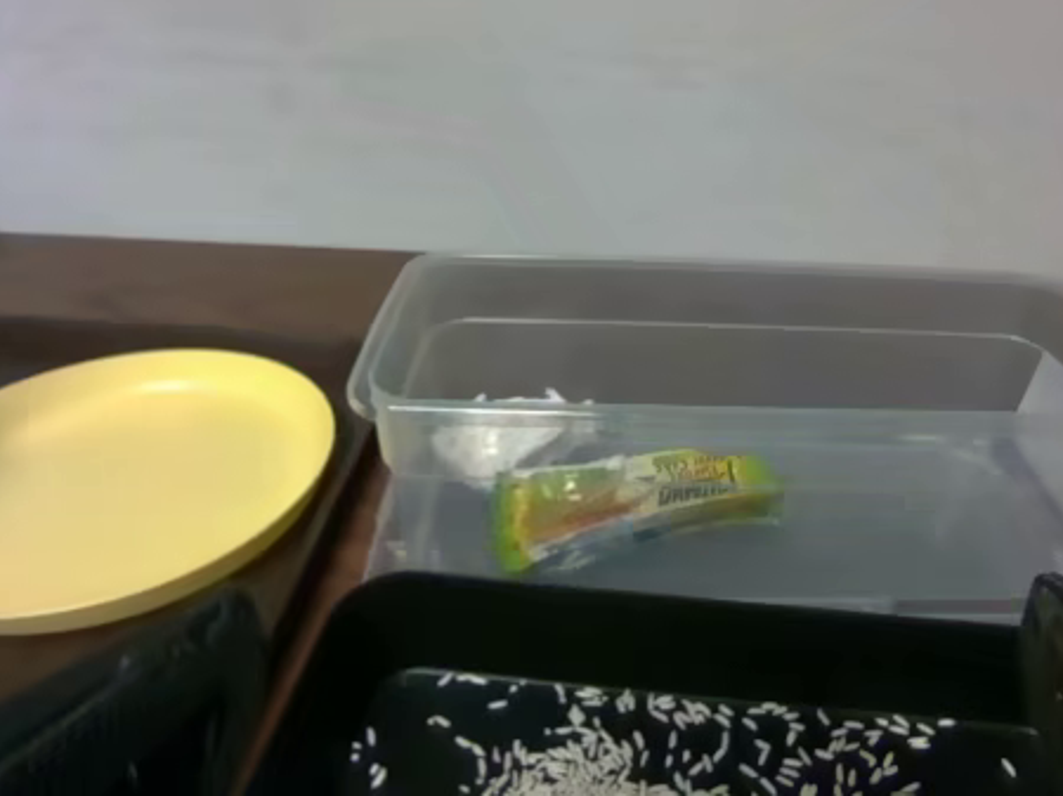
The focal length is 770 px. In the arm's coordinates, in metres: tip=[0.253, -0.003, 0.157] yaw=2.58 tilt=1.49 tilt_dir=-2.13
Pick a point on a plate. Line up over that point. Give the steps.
Plate: at (100, 487)
Going straight down, the gripper lands: below the picture
Gap right in the picture ~ -0.238 m
Gap up in the picture ~ 0.209 m
Picture right, in the arm's axes = (cos(yaw), sin(yaw)) = (cos(2.58), sin(2.58)) = (-0.846, 0.533)
Picture up, in the arm's axes = (-sin(yaw), cos(yaw)) = (-0.533, -0.846)
Move = gap right * picture right + gap up * picture up = -0.238 * (-0.846, 0.533) + 0.209 * (-0.533, -0.846) = (0.090, -0.304) m
Goal = tip + move = (0.253, -0.003) + (0.090, -0.304) = (0.343, -0.307) m
Distance to move = sqrt(0.090**2 + (-0.304)**2) = 0.317 m
Already lined up (within 0.02 m)? 0.317 >= 0.02, so no
